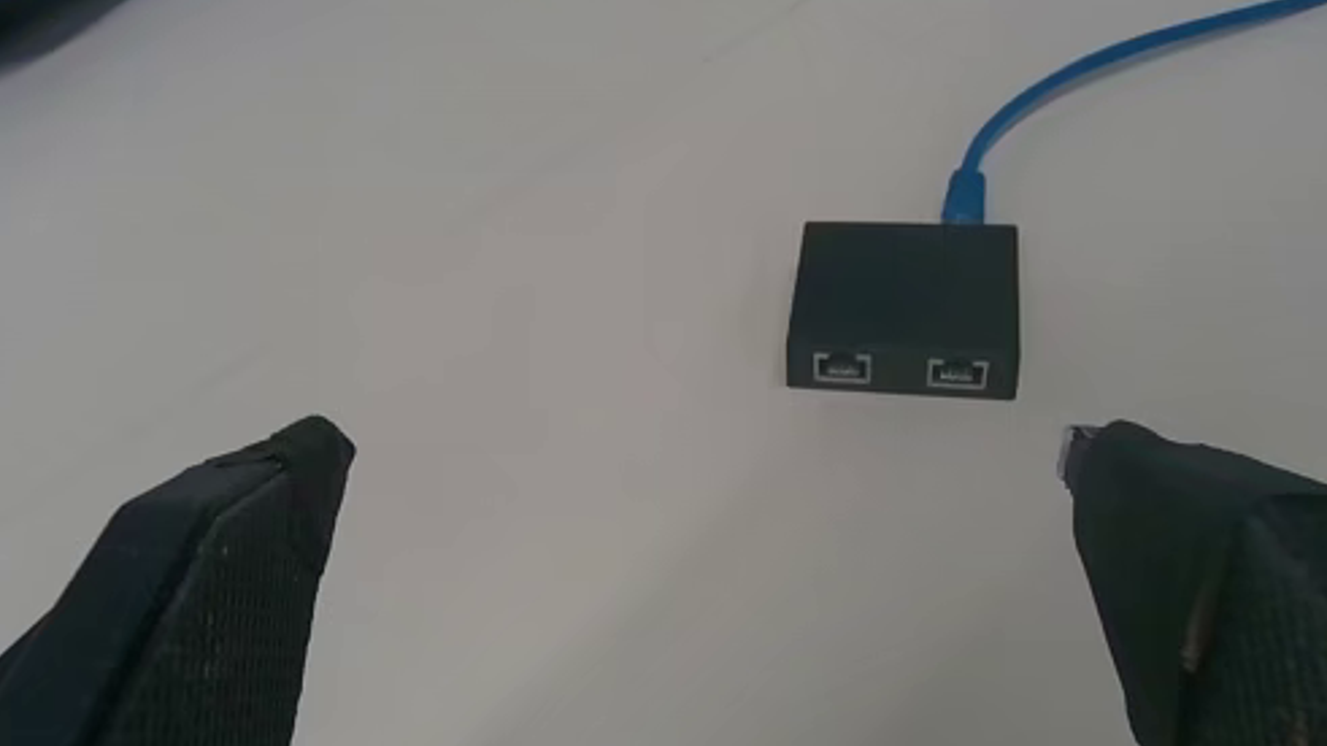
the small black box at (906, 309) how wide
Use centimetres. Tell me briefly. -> Something like 5.1 centimetres.
